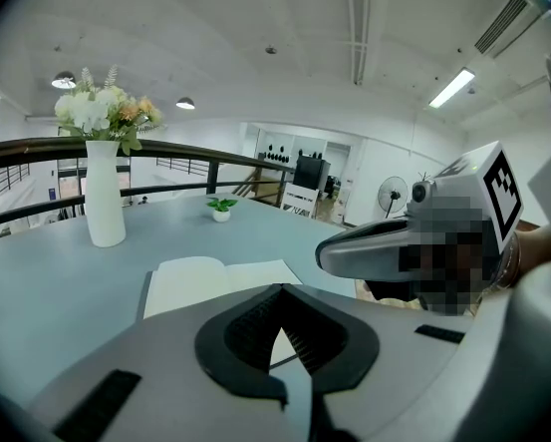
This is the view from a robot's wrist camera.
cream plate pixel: not in frame
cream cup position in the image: not found
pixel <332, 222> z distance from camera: 3.53 m
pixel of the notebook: <213, 278>
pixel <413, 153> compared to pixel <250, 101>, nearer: pixel <413, 153>
